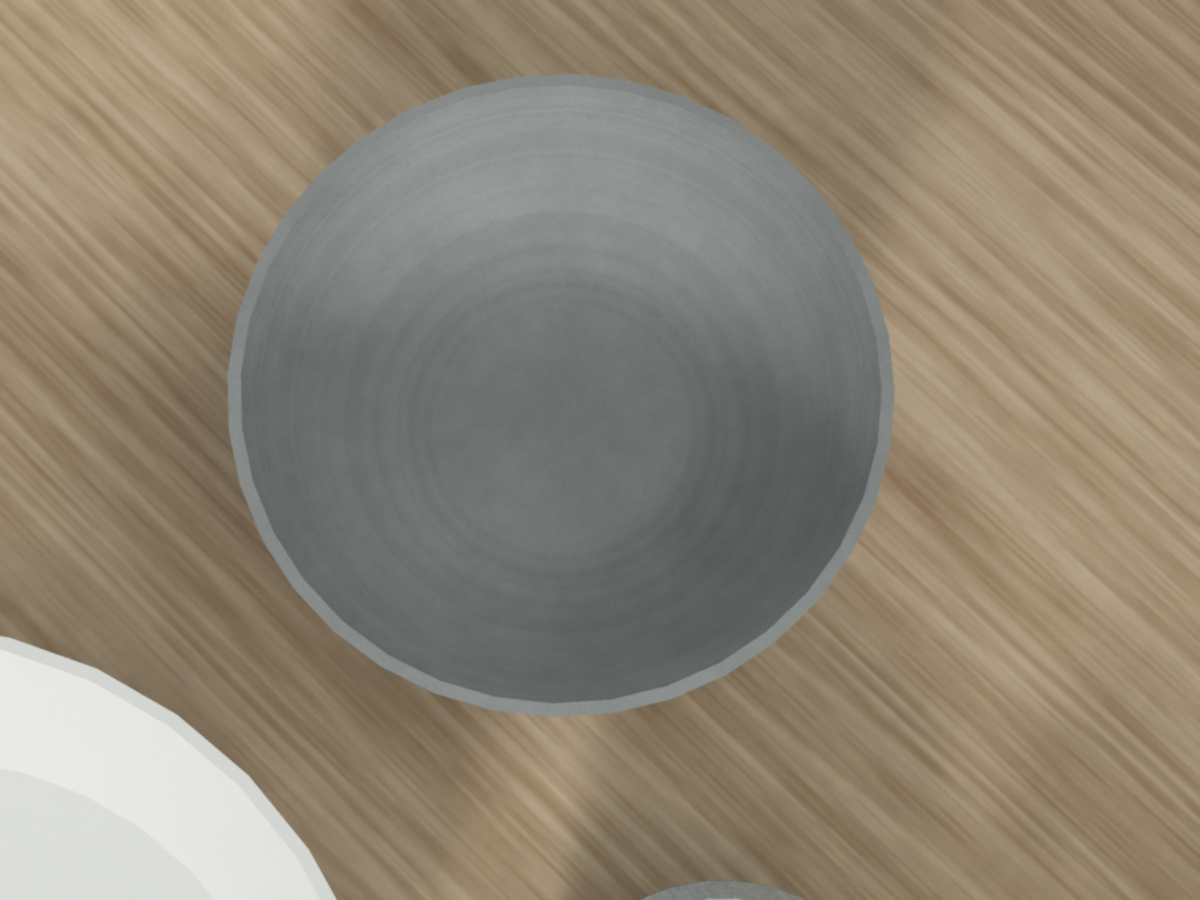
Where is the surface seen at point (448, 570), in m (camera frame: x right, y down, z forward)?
(-0.037, 0.029, 0.481)

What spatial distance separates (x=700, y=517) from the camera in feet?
1.60

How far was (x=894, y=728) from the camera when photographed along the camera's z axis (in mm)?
482

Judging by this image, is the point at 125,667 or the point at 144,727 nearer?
the point at 144,727

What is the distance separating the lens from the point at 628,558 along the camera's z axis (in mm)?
486

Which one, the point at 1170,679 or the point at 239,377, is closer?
the point at 239,377

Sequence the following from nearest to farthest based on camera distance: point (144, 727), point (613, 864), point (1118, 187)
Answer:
point (144, 727) → point (613, 864) → point (1118, 187)

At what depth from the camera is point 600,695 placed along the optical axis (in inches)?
17.36

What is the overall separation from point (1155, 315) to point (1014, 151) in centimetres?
5.6

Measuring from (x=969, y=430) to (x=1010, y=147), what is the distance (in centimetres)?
7.8

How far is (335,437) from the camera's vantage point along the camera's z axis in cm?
48.0

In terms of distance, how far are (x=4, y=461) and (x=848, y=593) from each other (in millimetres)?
213

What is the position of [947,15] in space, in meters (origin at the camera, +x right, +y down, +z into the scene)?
(0.093, -0.116, 0.528)

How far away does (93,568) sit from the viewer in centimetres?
48.8

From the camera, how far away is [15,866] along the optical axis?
0.47 m

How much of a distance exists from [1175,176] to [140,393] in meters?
0.27

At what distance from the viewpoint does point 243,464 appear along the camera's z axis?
1.471 ft
